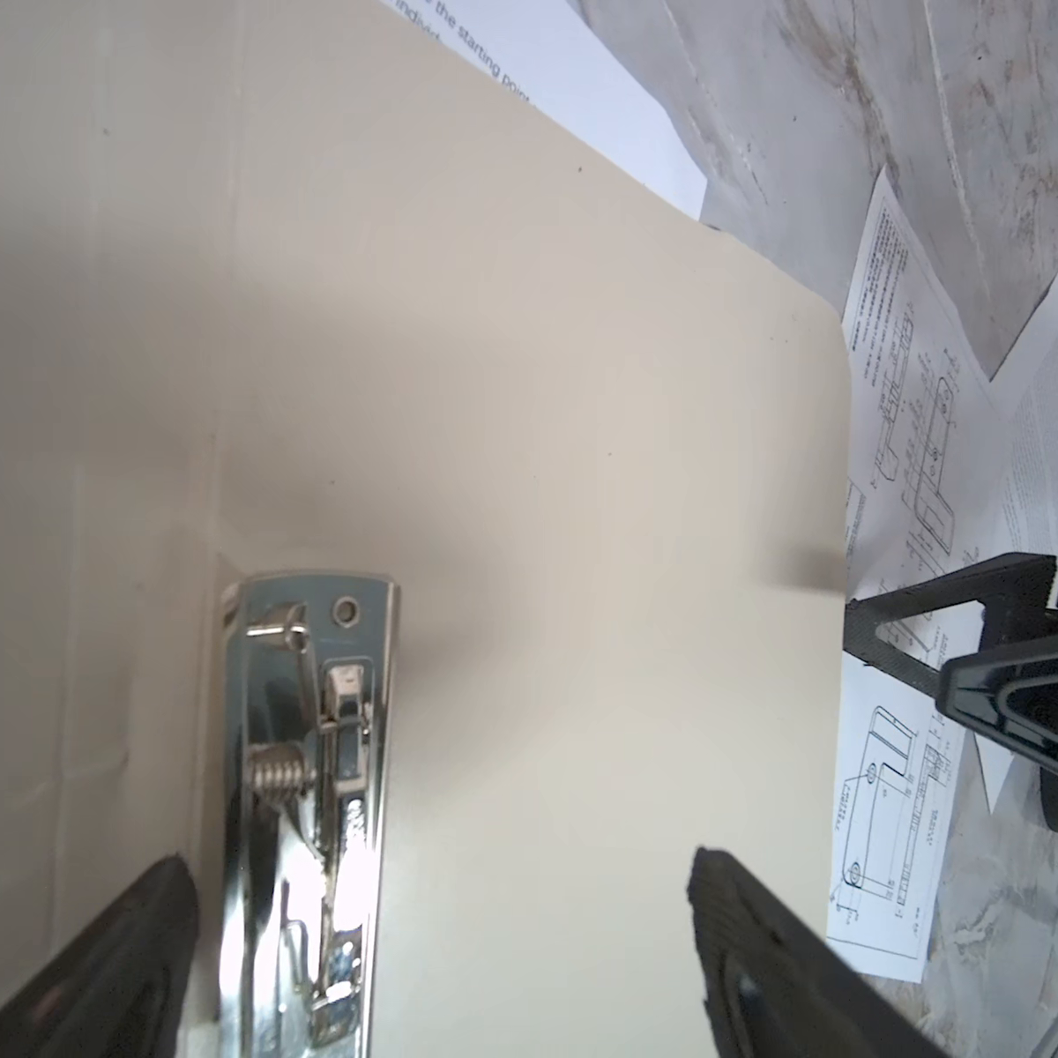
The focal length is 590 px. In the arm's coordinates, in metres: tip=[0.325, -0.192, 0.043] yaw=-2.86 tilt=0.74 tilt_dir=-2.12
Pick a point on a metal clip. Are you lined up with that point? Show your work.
Metal clip: at (312, 777)
Going straight down, the gripper lands at: (361, 834)
Gap right in the image ≈ -0.011 m
Gap up in the image ≈ 0.013 m
Image right, in the arm's axes = (cos(yaw), sin(yaw)) = (cos(-2.86), sin(-2.86)) = (-0.961, -0.278)
Image up, in the arm's axes = (-sin(yaw), cos(yaw)) = (0.278, -0.961)
Move = gap right × image right + gap up × image up = -0.011 × (-0.961, -0.278) + 0.013 × (0.278, -0.961) = (0.014, -0.009) m
New position = tip + move = (0.325, -0.192) + (0.014, -0.009) = (0.339, -0.201) m
Length of the move = √(0.014² + (-0.009)²) = 0.017 m
Lined up (within 0.02 m)? 0.017 < 0.02, so yes
